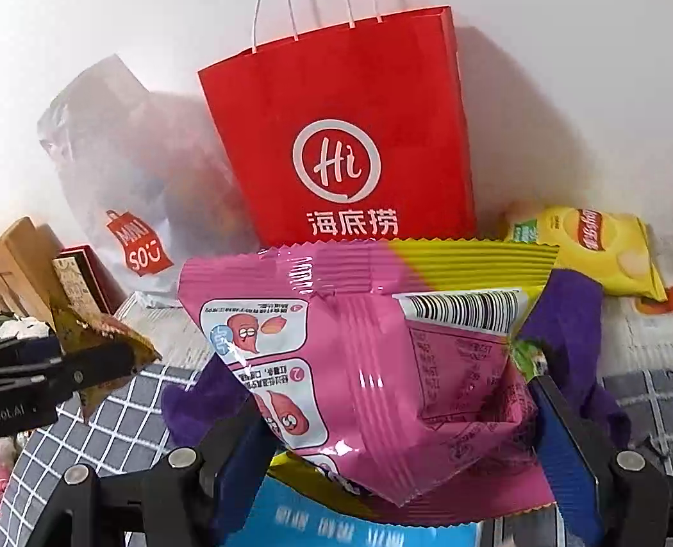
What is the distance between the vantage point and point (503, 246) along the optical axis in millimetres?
102

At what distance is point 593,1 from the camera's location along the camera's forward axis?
0.252 metres

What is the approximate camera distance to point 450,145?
296 millimetres

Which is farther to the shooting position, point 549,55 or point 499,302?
point 549,55

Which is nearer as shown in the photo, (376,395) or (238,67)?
(376,395)

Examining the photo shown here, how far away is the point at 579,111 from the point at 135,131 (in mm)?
466

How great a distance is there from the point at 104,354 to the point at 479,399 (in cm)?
18.2

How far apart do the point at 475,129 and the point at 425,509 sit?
0.387 meters

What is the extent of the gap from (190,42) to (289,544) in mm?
510

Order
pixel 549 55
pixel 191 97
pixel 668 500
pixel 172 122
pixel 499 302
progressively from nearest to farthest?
pixel 668 500 < pixel 499 302 < pixel 549 55 < pixel 172 122 < pixel 191 97

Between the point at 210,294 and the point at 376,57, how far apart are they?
0.245 meters

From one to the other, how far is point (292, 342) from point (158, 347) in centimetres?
42.7

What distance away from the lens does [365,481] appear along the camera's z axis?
8.2 centimetres

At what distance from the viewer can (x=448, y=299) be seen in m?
0.094

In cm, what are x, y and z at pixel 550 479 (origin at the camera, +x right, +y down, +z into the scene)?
(5.1, 5.2, 7.7)

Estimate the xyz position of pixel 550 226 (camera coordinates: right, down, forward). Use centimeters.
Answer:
(22.0, -5.0, 36.4)

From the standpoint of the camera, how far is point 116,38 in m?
0.419

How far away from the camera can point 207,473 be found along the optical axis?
0.073 meters

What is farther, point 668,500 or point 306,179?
point 306,179

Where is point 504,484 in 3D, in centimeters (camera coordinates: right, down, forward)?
(4.4, 5.9, 9.0)

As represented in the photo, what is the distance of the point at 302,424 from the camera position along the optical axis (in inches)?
3.36

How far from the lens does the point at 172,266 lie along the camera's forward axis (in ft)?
1.469

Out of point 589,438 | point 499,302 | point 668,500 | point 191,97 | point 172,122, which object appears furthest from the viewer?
point 191,97
